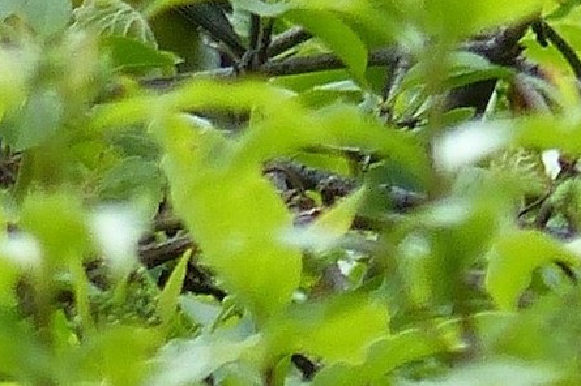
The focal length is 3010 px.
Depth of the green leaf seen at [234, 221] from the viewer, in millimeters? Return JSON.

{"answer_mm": 834}

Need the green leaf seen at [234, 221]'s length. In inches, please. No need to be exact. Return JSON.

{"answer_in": 2}

